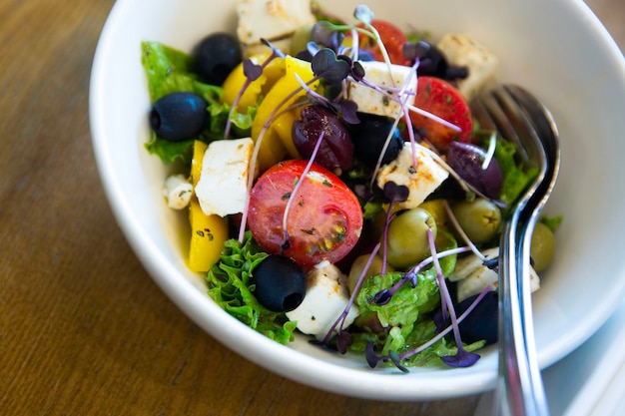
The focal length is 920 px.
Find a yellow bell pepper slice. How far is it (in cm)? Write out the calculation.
Position in the image: (204, 224)
Edge pixels: (197, 141), (207, 270)
Size in the image = sqrt((207 - 197)**2 + (270 - 141)**2) = 129 px
Real size ~ 3.8 cm
Distance from the camera = focal length * real size / size in the image = 920 * 3.8 / 129 = 27.1 cm
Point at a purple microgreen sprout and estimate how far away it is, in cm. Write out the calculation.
Position in the image: (257, 151)
Edge pixels: (239, 240), (314, 77)
Size in the image = sqrt((314 - 239)**2 + (240 - 77)**2) = 179 px
Real size ~ 5.4 cm
Distance from the camera = focal length * real size / size in the image = 920 * 5.4 / 179 = 27.8 cm
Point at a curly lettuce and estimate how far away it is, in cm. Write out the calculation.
Position in the image: (185, 80)
Edge pixels: (145, 41), (214, 139)
Size in the image = sqrt((214 - 145)**2 + (139 - 41)**2) = 120 px
Real size ~ 3.7 cm
Distance from the camera = focal length * real size / size in the image = 920 * 3.7 / 120 = 28.4 cm
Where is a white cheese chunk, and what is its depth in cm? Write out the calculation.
Position in the image: (481, 275)
Edge pixels: (449, 276), (537, 275)
Size in the image = sqrt((537 - 449)**2 + (276 - 275)**2) = 88 px
Real size ~ 2.6 cm
Distance from the camera = focal length * real size / size in the image = 920 * 2.6 / 88 = 27.2 cm
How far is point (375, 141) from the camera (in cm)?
27.1
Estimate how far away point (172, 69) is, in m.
0.290
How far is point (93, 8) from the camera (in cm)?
32.8
